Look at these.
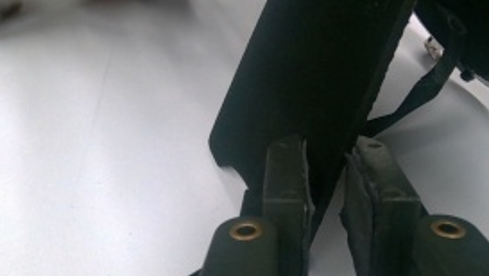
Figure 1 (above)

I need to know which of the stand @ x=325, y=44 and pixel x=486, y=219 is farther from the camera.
Pixel x=486, y=219, it's more distant.
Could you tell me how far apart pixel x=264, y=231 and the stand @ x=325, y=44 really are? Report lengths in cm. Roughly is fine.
About 5 cm, straight-line.
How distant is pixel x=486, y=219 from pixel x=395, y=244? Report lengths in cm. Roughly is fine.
I'd say 8 cm.
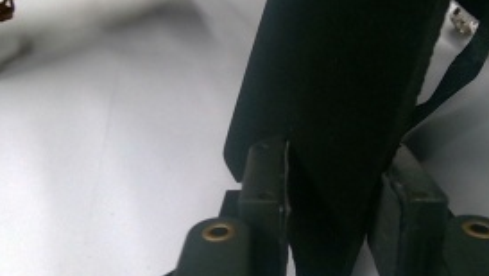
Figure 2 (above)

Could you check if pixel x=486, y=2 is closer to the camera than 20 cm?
yes
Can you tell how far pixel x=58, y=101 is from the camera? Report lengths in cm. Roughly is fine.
Roughly 21 cm.
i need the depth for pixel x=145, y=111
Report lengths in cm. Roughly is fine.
18 cm from the camera.
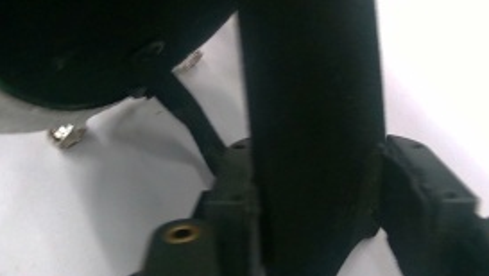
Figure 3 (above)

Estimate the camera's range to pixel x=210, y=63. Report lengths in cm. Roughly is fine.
It's 17 cm away.
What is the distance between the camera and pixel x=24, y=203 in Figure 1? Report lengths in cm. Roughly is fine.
About 17 cm.
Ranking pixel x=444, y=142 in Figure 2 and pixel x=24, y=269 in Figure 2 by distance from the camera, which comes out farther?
The more distant is pixel x=24, y=269 in Figure 2.
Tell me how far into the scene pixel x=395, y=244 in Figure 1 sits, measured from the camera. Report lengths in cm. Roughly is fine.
It's about 7 cm away.
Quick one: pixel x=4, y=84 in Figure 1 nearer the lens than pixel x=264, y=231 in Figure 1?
no
